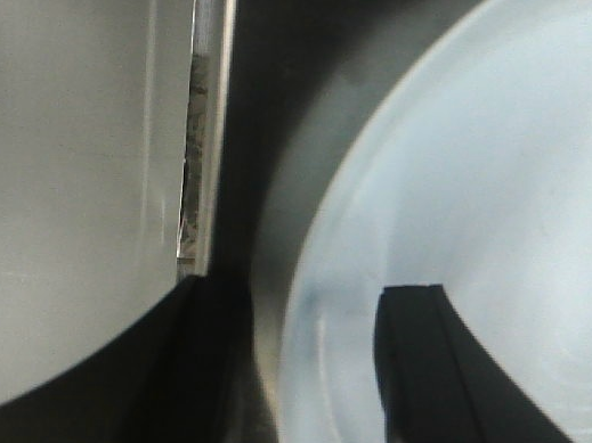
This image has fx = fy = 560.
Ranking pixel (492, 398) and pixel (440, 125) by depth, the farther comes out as pixel (440, 125).
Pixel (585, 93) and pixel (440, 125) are 3.5 cm apart.
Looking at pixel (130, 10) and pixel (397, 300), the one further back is pixel (130, 10).
